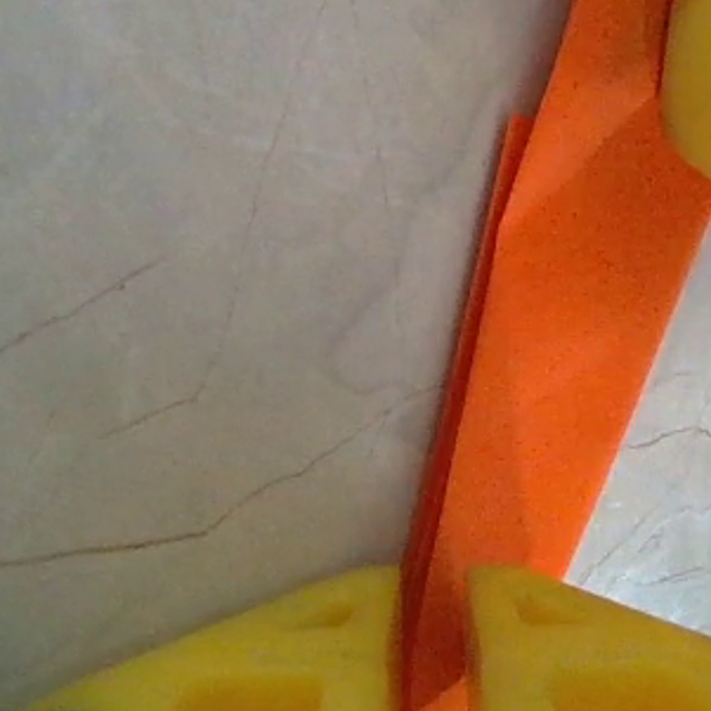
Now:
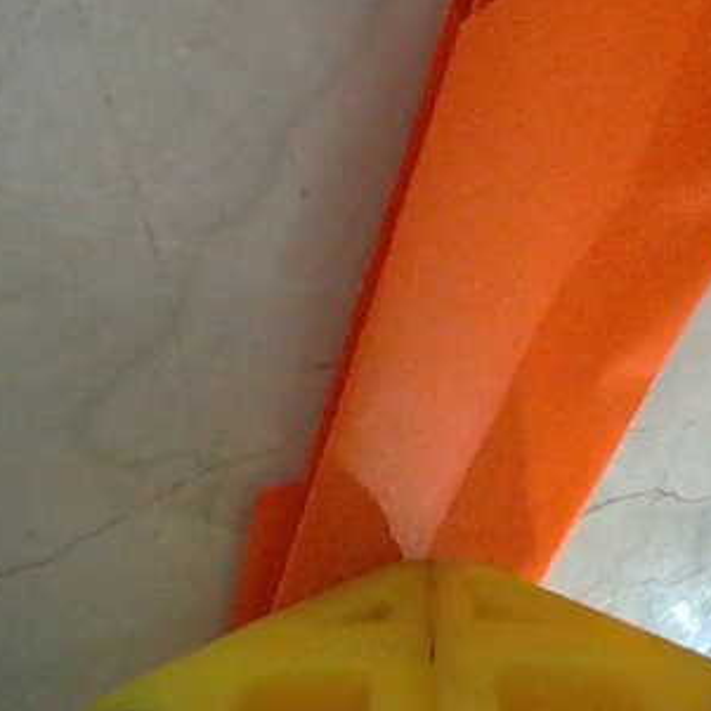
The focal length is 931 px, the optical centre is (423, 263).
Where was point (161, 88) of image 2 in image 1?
[400, 72]
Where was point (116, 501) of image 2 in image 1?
[348, 423]
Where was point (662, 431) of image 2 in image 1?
[700, 375]
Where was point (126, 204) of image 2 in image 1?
[372, 167]
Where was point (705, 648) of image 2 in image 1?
out of view
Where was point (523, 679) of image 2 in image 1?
on the gripper
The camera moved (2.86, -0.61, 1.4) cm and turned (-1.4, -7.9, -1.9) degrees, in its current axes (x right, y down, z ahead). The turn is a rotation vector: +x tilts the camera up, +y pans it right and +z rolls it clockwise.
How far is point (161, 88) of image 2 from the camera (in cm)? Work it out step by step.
Same point in image 1: (400, 72)
Lens distortion: small
With the camera's turn undone = (400, 72) rotated by (1.4, 7.9, 1.9) degrees = (536, 48)
Disparity in x = 536 - 161 = 375 px
Pixels from centre = 536 - 423 = 113 px
Depth = (focal length × move right - pixels from centre × move ahead) / disparity = (931 × 2.86 - 113 × 1.4) / 375 = (2662.66 - 158.2) / 375 = 2504.46 / 375 = 6.7 cm
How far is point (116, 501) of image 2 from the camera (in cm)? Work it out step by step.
Same point in image 1: (348, 423)
Lens distortion: small
With the camera's turn undone = (348, 423) rotated by (1.4, 7.9, 1.9) degrees = (472, 399)
Disparity in x = 472 - 116 = 356 px
Pixels from centre = 472 - 423 = 49 px
Depth = (focal length × move right - pixels from centre × move ahead) / disparity = (931 × 2.86 - 49 × 1.4) / 356 = (2662.66 - 68.6) / 356 = 2594.06 / 356 = 7.3 cm
